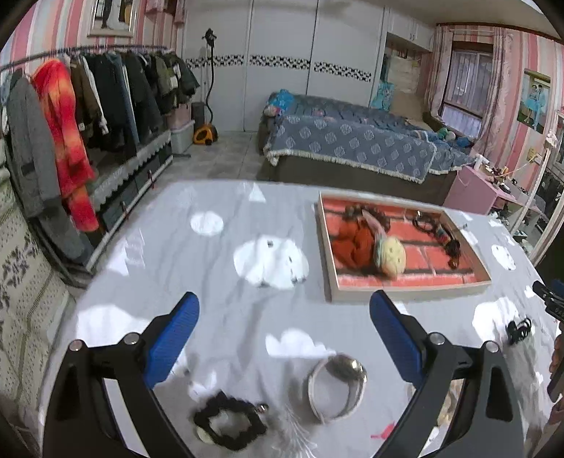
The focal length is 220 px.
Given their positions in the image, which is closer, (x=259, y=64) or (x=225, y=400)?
(x=225, y=400)

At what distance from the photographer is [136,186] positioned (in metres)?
1.60

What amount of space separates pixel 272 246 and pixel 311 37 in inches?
135.42

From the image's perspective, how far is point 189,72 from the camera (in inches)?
70.86

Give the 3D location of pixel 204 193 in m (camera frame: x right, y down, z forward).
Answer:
(-0.164, -0.074, 0.451)

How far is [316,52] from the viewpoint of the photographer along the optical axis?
8.141 ft

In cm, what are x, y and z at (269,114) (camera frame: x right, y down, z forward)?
(-13.7, -126.1, 223.6)

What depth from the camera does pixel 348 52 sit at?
2449mm

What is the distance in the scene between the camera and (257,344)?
0.23m

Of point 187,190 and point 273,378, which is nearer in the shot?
point 273,378

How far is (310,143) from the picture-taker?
1.45 meters

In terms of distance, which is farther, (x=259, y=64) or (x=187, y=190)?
(x=259, y=64)

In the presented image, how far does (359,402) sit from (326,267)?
203 millimetres

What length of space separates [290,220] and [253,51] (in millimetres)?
3306

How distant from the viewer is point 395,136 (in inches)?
55.53

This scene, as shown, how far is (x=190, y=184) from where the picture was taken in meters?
0.48

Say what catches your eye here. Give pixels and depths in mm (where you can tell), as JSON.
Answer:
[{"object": "clothes rack", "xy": [82, 95]}, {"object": "floor", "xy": [217, 149], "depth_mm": 2683}]

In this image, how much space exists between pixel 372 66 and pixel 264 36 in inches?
65.92
